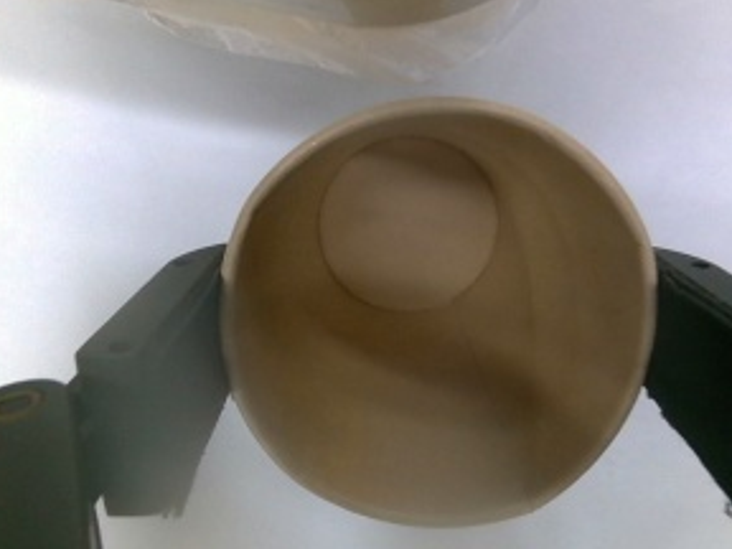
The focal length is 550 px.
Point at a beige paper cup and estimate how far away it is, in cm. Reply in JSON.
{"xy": [438, 263], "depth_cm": 16.4}
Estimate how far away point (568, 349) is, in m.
0.100
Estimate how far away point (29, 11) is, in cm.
19.3
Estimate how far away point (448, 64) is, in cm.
19.6
